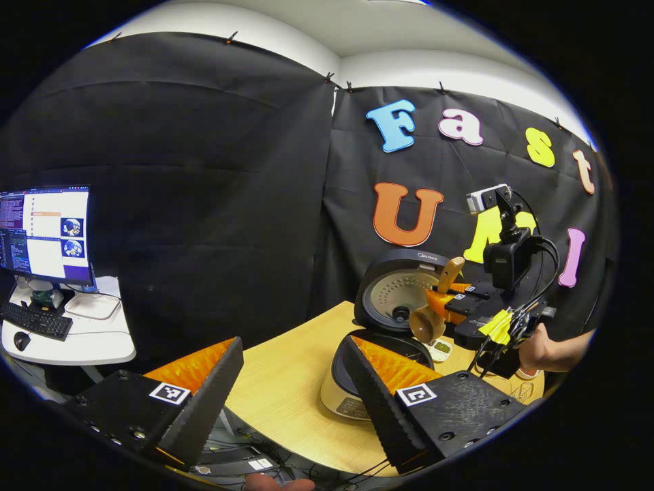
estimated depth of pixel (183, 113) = 19.0 inches
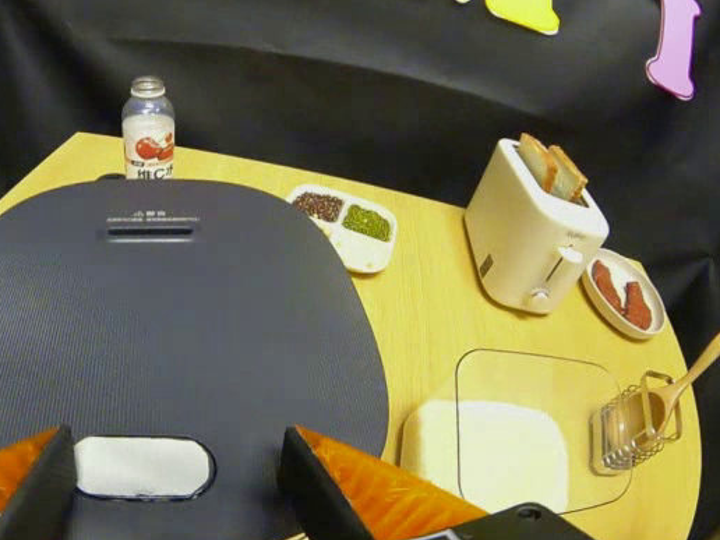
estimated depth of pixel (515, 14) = 23.5 inches
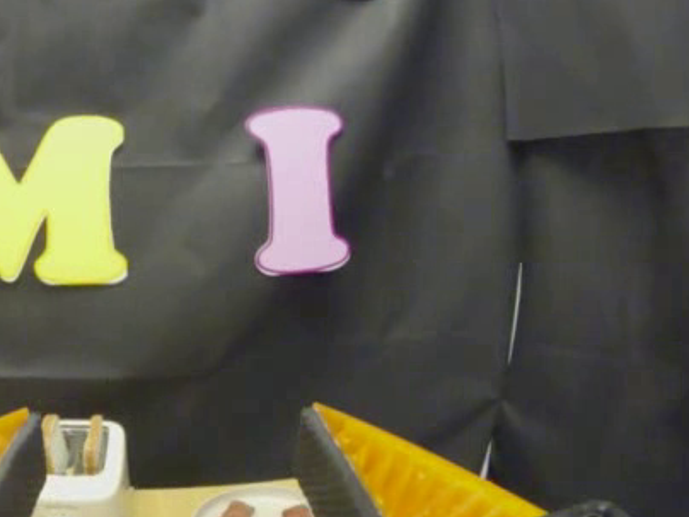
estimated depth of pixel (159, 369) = 34.8 inches
